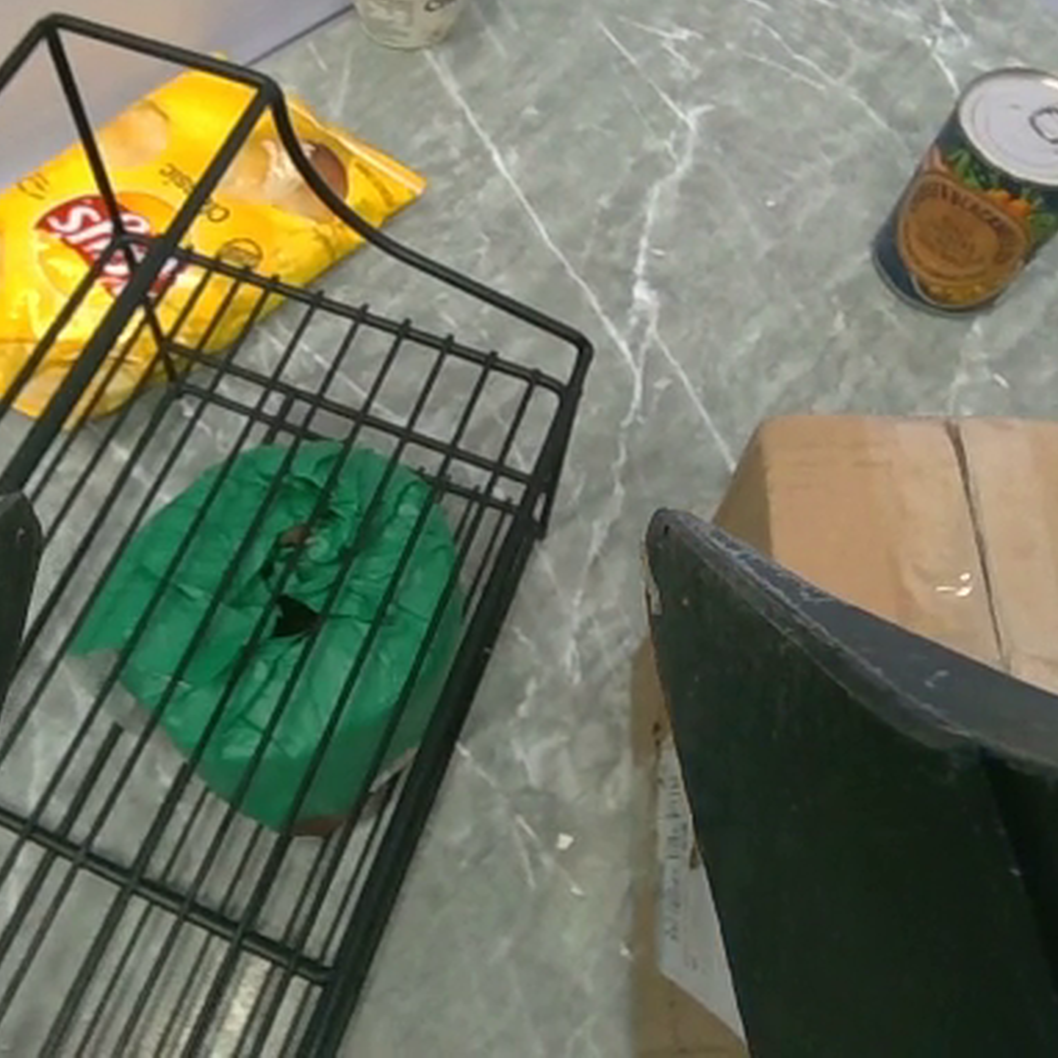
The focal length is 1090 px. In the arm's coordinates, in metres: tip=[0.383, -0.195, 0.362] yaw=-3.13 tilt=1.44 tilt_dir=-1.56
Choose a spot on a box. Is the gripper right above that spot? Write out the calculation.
Box: pixel (1001, 538)
Where the gripper would land: (379, 892)
Error right in the image ≈ 0.168 m
Error up in the image ≈ 0.058 m
Image right, in the arm's axes = (cos(yaw), sin(yaw)) = (cos(-3.13), sin(-3.13)) = (-1.000, -0.012)
Image up, in the arm's axes = (-sin(yaw), cos(yaw)) = (0.012, -1.000)
Move = error right * image right + error up * image up = 0.168 * (-1.000, -0.012) + 0.058 * (0.012, -1.000) = (-0.167, -0.060) m
New position = tip + move = (0.383, -0.195) + (-0.167, -0.060) = (0.216, -0.255) m
Length of the move = sqrt((-0.167)^2 + (-0.060)^2) = 0.177 m
Lined up (within 0.02 m)? 0.177 >= 0.02, so no
